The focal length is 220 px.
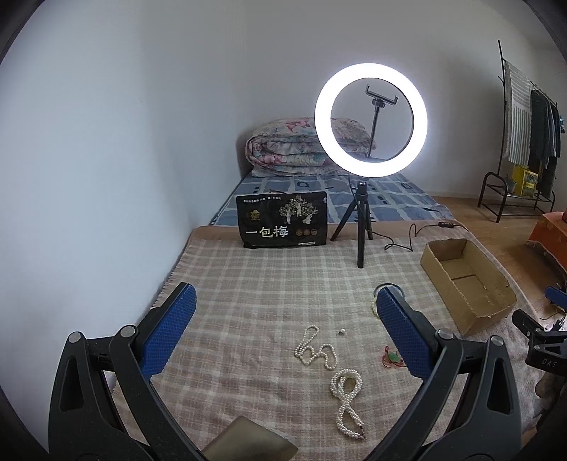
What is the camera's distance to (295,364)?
303 millimetres

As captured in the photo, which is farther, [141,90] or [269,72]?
[269,72]

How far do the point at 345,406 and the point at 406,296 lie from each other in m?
0.28

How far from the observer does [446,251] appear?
1.554 ft

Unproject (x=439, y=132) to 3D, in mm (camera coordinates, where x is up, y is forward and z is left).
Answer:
(814, 1455, -1386)

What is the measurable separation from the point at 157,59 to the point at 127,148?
27.0 centimetres

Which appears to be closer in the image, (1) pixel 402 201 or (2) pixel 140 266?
(2) pixel 140 266

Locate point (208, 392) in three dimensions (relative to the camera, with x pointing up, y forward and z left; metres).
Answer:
(-0.263, 0.251, 0.117)

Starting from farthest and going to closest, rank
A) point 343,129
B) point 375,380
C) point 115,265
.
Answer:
point 343,129, point 115,265, point 375,380

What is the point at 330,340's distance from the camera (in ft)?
1.12

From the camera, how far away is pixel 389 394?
228 mm

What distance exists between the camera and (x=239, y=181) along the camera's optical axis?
1243mm

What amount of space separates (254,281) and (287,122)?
987 mm

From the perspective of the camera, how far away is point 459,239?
46.0 cm

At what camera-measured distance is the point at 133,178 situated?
38.2 centimetres

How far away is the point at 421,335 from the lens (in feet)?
0.21

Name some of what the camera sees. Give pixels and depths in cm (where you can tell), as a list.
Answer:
- black printed bag [282,220]: 57.8 cm
- thicker pearl strand [346,401]
- tripod [370,142]: 43.7 cm
- thin pearl necklace [310,351]
- red-corded green pendant [392,357]: 28.4 cm
- checked blanket [255,305]: 42.1 cm

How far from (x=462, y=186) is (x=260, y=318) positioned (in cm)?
232.3
